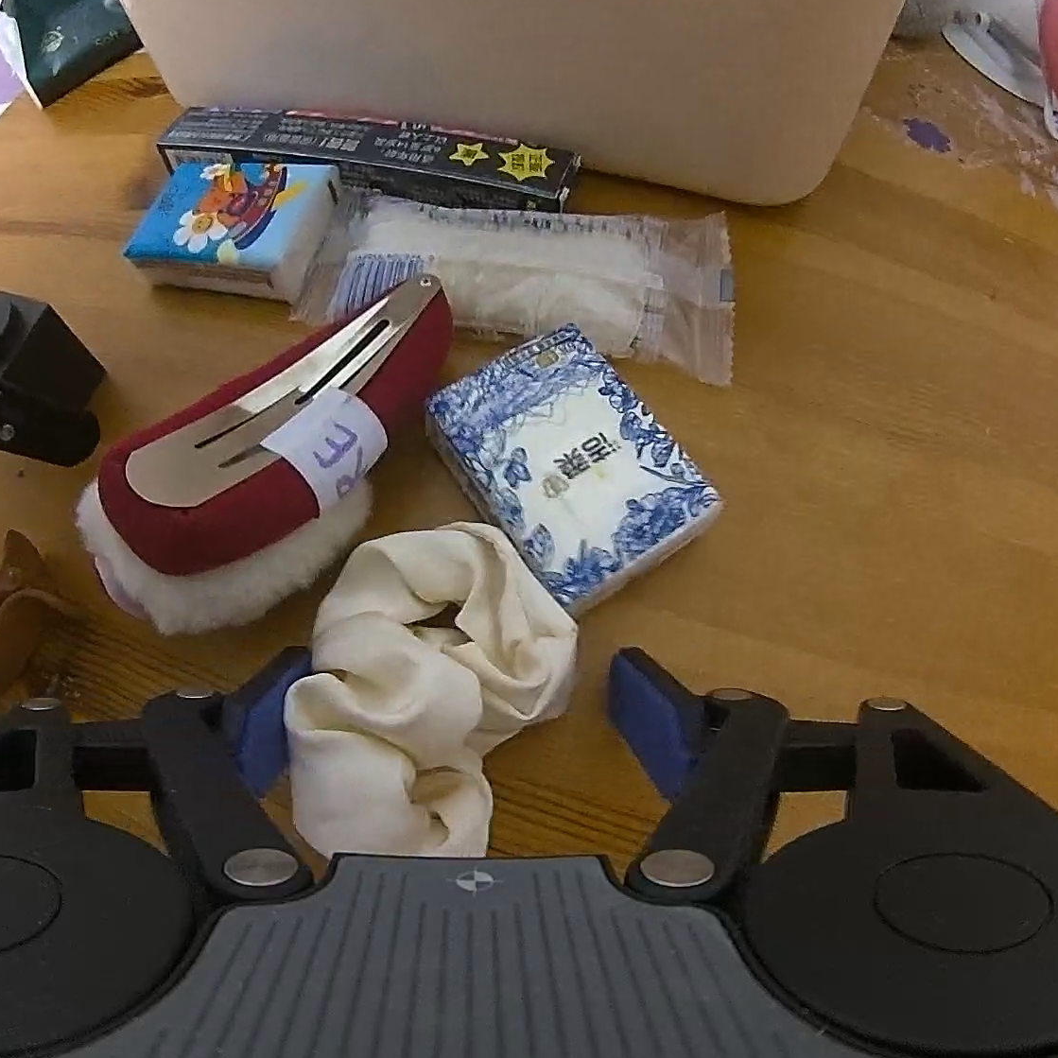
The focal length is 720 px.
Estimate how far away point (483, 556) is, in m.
0.145
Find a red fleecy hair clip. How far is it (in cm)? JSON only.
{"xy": [262, 460], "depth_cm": 15.0}
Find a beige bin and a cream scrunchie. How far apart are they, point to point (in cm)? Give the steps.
Beige bin: at (527, 26), depth ≈ 16.3 cm
Cream scrunchie: at (432, 687), depth ≈ 12.2 cm
Gap in the image plane ≈ 16.1 cm
Depth gap = 16.3 - 12.2 = 4.1 cm
Straight-line distance = √(gap in the image plane² + depth gap²) = √(16.1² + 4.1²) = 16.6 cm
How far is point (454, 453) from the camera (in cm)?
17.6
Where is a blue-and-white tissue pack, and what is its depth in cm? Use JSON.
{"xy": [574, 460], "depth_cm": 17.0}
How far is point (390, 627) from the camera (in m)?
0.129
